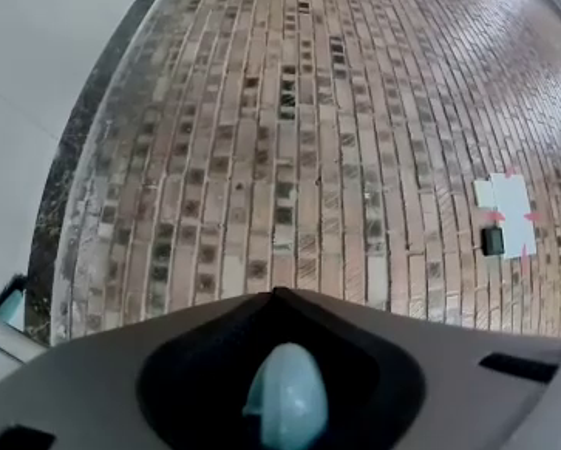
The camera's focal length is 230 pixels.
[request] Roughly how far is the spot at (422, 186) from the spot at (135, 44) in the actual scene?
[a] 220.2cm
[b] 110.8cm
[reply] [b]
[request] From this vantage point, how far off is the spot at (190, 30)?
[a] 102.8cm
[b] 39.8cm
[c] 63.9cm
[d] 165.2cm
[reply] [c]
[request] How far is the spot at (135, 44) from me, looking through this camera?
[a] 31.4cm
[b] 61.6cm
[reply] [b]
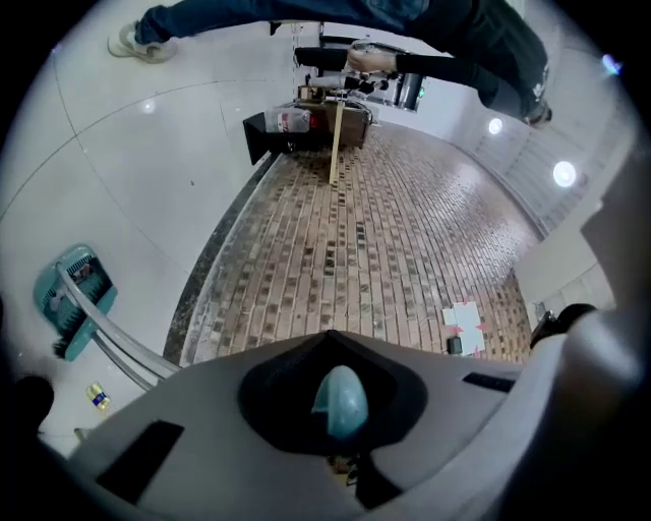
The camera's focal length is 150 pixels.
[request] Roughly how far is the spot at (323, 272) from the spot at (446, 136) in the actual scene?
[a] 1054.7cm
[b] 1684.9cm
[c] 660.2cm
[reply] [c]
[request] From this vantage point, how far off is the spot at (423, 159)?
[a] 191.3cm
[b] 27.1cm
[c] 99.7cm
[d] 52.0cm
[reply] [a]
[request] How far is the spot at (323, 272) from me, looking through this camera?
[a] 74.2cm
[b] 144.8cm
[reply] [a]
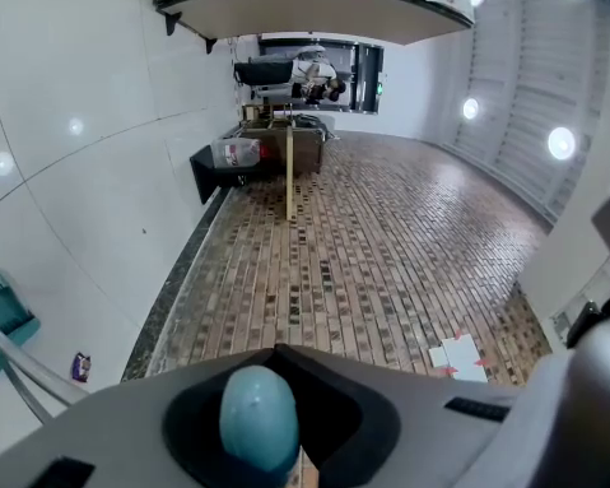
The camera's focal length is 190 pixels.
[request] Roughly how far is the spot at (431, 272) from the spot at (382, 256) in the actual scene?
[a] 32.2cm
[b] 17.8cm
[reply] [a]
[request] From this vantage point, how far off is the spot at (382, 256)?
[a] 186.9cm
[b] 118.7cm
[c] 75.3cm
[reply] [b]
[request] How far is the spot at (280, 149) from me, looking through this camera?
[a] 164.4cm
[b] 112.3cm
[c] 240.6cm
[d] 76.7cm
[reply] [a]
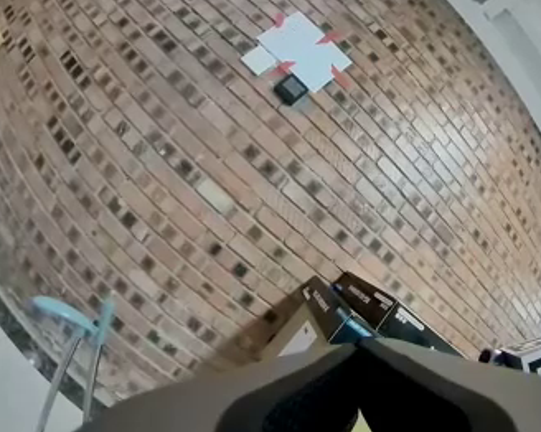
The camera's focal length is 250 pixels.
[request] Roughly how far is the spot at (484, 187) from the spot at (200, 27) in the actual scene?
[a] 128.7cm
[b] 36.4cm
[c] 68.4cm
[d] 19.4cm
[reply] [a]
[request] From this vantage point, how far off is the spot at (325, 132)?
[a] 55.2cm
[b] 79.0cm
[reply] [b]
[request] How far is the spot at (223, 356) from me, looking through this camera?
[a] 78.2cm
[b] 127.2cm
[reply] [a]
